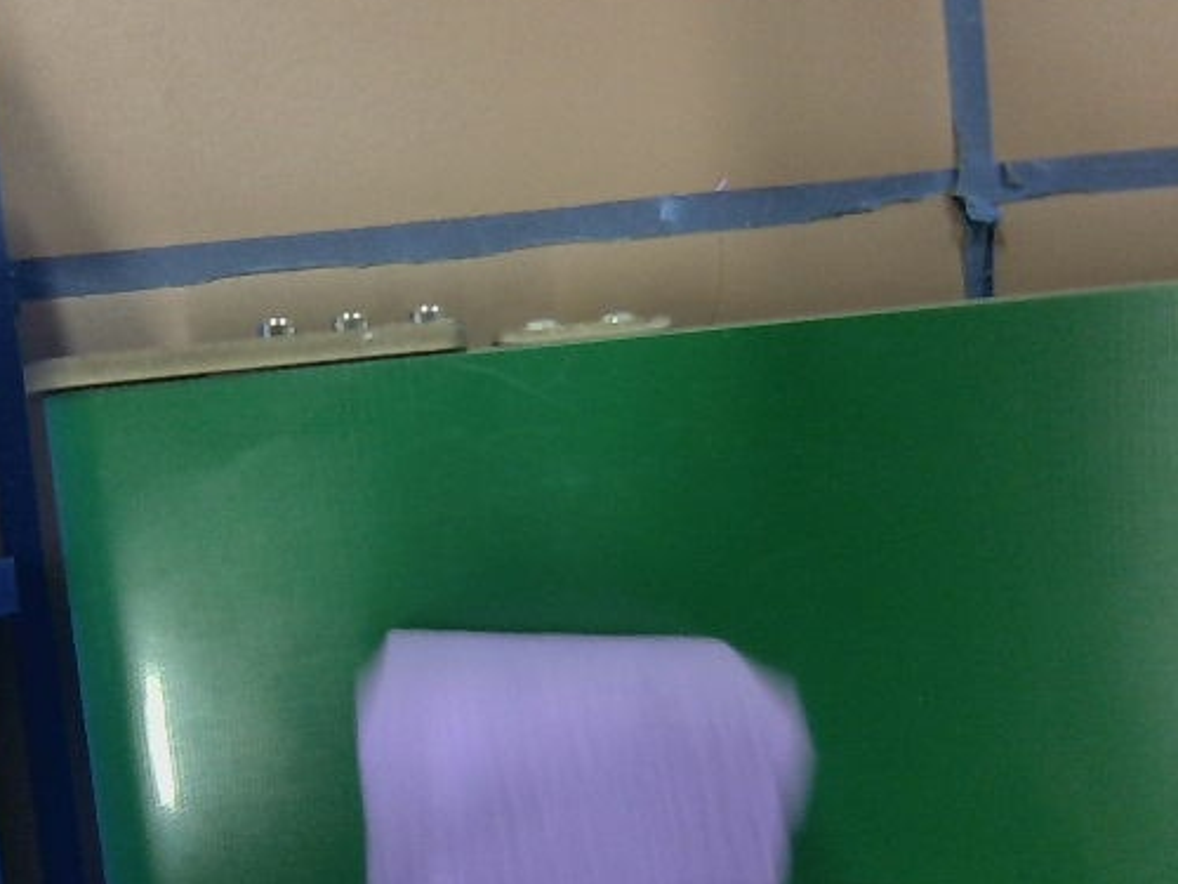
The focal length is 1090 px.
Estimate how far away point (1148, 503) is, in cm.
20.3
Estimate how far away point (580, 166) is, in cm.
26.2
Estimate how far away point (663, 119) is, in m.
0.262
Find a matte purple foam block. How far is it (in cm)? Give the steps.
Position in the image: (585, 797)
Edge pixels: (367, 871), (782, 879)
Apparent size = sqrt((782 - 367)^2 + (879 - 871)^2) = 415 px
True size ≈ 6.6 cm
Depth = focal length * true size / apparent size = 1090 * 6.6 / 415 = 17.3 cm
